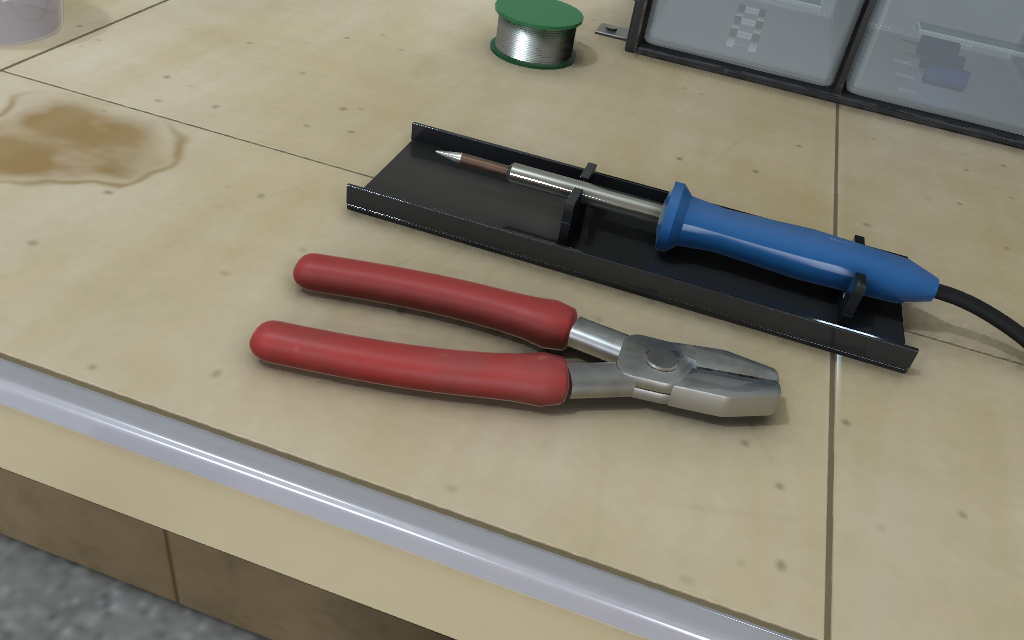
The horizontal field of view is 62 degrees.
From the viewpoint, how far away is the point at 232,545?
0.877 feet

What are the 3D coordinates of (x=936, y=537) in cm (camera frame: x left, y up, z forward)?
(-12.8, -6.6, 25.6)

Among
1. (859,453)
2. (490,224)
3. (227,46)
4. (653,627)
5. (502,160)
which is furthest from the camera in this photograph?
(227,46)

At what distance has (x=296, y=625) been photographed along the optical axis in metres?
1.132

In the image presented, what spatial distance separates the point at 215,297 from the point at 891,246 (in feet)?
0.977

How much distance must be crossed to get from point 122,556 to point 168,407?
41.67 inches

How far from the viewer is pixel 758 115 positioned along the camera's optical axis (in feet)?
1.630

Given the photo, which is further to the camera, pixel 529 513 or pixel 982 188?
pixel 982 188

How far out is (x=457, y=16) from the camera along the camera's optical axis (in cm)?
55.9

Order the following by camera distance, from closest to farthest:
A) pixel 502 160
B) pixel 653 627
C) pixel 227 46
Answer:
pixel 653 627 < pixel 502 160 < pixel 227 46

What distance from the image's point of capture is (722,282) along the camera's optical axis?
13.59 inches

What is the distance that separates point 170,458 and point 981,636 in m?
0.232

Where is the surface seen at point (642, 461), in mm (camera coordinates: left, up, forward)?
(-41, -44, 264)

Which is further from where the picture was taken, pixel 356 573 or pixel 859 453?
pixel 859 453

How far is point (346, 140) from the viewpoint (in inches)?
15.88

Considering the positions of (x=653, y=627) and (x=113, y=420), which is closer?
(x=653, y=627)

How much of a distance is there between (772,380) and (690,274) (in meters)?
0.076

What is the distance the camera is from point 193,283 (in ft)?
0.994

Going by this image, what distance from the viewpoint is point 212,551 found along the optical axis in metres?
1.092

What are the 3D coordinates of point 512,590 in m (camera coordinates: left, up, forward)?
(0.000, -0.075, 0.236)

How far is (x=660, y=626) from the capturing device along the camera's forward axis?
0.727 feet

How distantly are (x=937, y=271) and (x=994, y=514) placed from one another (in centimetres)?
14.7

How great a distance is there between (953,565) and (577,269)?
164 millimetres
